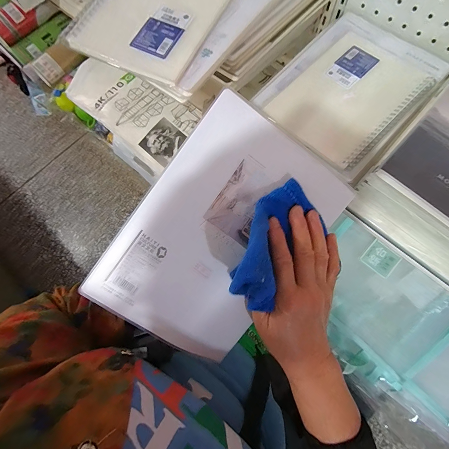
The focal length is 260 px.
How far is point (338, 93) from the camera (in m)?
0.373
